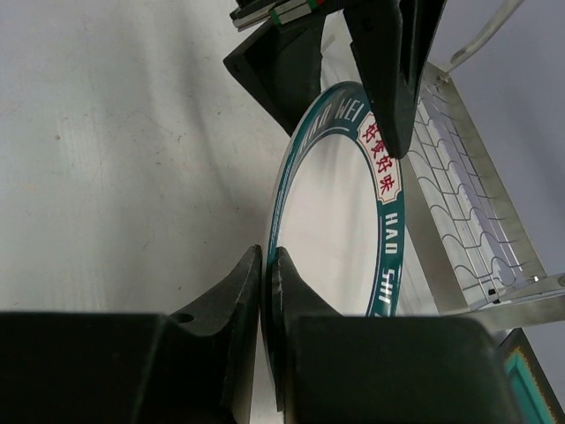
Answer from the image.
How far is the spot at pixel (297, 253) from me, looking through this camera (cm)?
It's 18.5 centimeters away.
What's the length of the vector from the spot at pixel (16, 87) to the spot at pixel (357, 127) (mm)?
Around 219 millimeters, point to point.
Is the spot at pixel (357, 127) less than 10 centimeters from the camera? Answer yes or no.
No
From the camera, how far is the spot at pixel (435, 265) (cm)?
33.1 centimeters.
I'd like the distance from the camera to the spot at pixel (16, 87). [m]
Depth: 0.218 meters.
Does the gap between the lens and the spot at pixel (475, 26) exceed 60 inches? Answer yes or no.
No
